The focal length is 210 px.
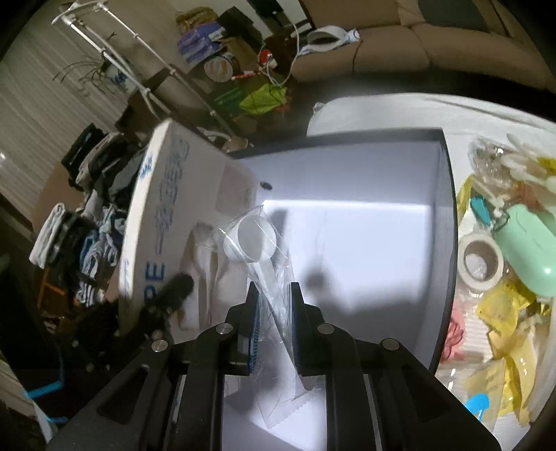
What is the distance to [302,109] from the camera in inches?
39.46

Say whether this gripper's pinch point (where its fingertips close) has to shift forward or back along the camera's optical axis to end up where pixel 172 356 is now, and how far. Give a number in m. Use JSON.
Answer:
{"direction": "back", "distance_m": 0.065}

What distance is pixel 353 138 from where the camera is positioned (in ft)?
0.590

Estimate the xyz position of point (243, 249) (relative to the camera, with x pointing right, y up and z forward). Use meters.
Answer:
(-0.016, -0.011, 0.118)

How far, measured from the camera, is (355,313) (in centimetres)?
20.7

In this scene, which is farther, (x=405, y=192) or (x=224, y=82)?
(x=224, y=82)

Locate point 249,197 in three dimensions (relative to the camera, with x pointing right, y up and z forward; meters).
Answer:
(-0.026, 0.038, 0.239)

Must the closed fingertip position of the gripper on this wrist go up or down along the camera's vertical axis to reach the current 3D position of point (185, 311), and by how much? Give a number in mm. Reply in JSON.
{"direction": "down", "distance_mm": 28}

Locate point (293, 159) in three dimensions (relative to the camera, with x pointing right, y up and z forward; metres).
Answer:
(0.026, 0.085, 0.244)

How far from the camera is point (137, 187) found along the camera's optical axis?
0.129m

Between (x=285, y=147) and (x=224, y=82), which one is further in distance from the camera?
(x=224, y=82)

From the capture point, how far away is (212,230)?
0.615 ft

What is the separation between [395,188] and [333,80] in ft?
2.600

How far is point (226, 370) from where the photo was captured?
0.064 metres

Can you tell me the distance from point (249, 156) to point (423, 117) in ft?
1.026

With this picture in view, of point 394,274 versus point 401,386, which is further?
point 394,274

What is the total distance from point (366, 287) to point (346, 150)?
14.8 cm

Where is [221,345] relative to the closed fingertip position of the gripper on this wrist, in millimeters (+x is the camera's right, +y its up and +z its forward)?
(-20, -6, -60)

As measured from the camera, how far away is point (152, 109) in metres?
0.786

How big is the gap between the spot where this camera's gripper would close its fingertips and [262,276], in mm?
17

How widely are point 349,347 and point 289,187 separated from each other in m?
0.265

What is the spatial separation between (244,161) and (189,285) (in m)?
0.199

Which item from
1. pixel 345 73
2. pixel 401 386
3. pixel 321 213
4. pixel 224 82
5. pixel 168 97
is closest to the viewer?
pixel 401 386

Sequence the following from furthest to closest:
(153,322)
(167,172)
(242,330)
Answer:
(167,172) > (153,322) > (242,330)

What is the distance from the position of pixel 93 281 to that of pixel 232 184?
690 mm

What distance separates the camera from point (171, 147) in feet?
0.452

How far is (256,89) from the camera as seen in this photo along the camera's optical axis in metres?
1.065
